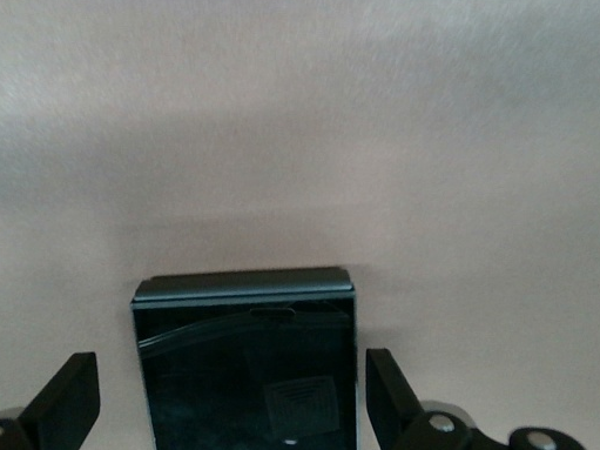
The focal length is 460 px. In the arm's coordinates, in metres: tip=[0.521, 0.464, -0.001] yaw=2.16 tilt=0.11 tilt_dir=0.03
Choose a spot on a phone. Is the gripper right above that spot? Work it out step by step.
Phone: pixel (249, 380)
Going straight down, the gripper lands at: (232, 358)
Error right in the picture ≈ 0.007 m
Error up in the picture ≈ 0.000 m
Picture right, in the arm's axes = (cos(yaw), sin(yaw)) = (cos(2.16), sin(2.16)) = (-0.556, 0.831)
Picture up, in the arm's axes = (-sin(yaw), cos(yaw)) = (-0.831, -0.556)
Move = error right * picture right + error up * picture up = 0.007 * (-0.556, 0.831) + 0.000 * (-0.831, -0.556) = (-0.004, 0.006) m
New position = tip + move = (0.521, 0.464) + (-0.004, 0.006) = (0.517, 0.470) m
Distance to move = sqrt((-0.004)^2 + 0.006^2) = 0.007 m
Lined up (within 0.02 m)? 0.007 < 0.02, so yes
